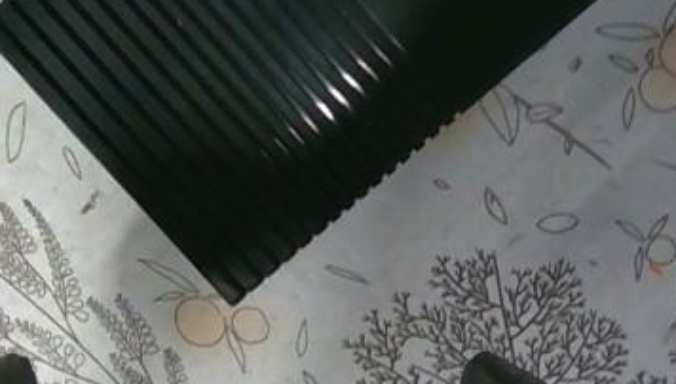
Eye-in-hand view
[request] Now find how far pixel (462, 23) is from pixel (312, 299). Measure in cm.
[reply] 6.5
[request] depth from camera for pixel (462, 23)
Measure in cm.
[reply] 13.4
[request] Does the camera see pixel (175, 4) from a shorter distance than pixel (587, 282)?
[reply] yes
